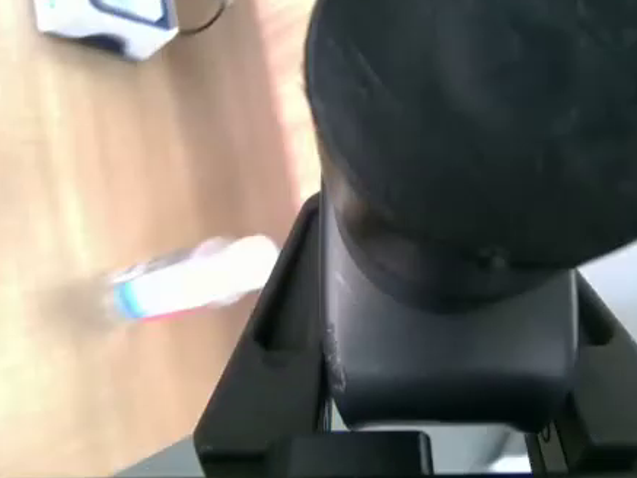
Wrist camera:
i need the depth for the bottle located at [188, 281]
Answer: It's 379 millimetres away.
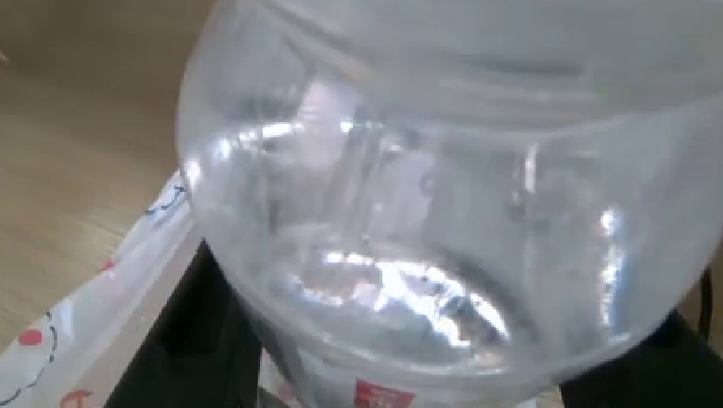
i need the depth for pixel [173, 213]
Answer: It's 305 millimetres away.
